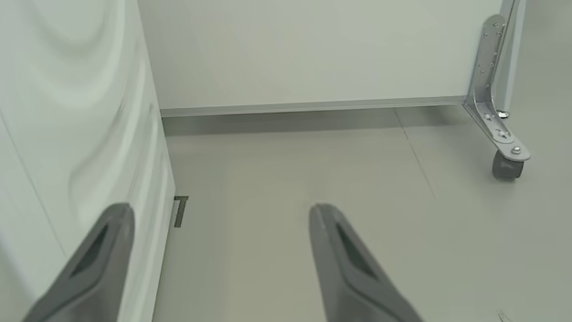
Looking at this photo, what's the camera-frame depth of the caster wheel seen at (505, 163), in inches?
Estimated at 32.5 inches.
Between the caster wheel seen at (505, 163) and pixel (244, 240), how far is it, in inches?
~18.1 inches
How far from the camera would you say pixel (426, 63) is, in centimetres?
Approximately 89.8 centimetres.
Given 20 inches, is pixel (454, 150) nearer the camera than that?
No.
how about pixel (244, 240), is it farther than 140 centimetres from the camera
No.
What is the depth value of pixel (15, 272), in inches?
Approximately 10.0 inches.
